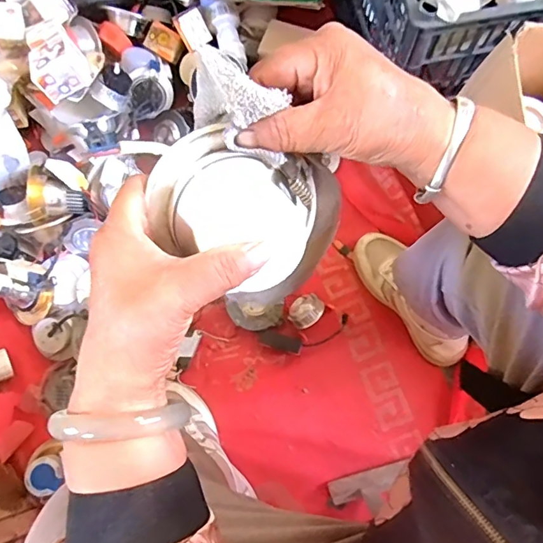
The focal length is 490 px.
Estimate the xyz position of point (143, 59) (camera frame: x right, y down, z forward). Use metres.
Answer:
(-0.220, -0.363, 0.852)

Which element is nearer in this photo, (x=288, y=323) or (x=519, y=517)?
(x=519, y=517)

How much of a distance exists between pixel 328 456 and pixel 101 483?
0.569 m

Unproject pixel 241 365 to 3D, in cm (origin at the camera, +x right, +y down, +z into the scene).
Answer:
(-4.8, 15.4, 79.1)

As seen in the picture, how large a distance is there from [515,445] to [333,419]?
1.739 feet

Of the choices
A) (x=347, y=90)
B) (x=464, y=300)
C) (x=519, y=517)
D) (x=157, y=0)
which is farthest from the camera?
(x=157, y=0)

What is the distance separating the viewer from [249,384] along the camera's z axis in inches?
30.78

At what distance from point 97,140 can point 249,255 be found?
63.0cm

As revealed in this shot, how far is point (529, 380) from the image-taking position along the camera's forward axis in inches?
15.31

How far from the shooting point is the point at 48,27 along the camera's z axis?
0.786 m

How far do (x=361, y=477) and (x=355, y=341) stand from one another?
20.7 centimetres

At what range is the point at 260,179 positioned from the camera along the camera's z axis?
282mm

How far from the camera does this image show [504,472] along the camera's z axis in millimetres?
244

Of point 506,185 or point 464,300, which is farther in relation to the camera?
point 464,300

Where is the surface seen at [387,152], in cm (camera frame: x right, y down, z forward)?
(6.4, -6.5, 27.3)

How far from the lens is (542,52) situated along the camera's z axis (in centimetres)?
69.6

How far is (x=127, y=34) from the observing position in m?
0.870

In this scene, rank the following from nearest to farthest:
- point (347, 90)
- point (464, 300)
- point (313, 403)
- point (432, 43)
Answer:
1. point (347, 90)
2. point (464, 300)
3. point (432, 43)
4. point (313, 403)

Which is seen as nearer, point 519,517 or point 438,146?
point 519,517

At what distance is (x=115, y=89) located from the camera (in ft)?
2.587

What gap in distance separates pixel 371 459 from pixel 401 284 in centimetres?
28.1

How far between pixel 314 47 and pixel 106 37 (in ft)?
2.382

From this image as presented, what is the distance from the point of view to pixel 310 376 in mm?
786
